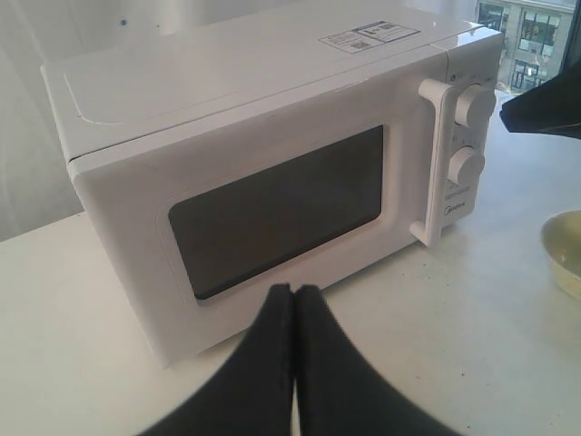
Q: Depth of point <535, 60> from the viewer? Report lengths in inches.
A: 114.8in
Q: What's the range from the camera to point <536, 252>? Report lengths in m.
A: 0.556m
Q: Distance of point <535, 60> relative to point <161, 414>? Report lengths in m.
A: 3.207m
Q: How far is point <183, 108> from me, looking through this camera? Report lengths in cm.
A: 38.5cm
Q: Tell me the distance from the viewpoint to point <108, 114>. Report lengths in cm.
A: 38.6cm
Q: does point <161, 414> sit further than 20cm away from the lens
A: yes
